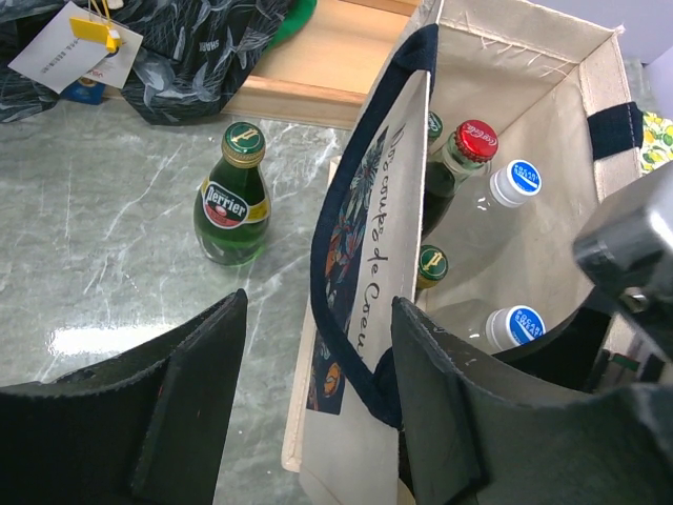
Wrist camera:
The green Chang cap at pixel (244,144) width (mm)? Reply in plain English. The green Chang cap at pixel (244,144): about 27 millimetres.
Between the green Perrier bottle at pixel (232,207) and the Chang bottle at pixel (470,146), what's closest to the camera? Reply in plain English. Closer: the Chang bottle
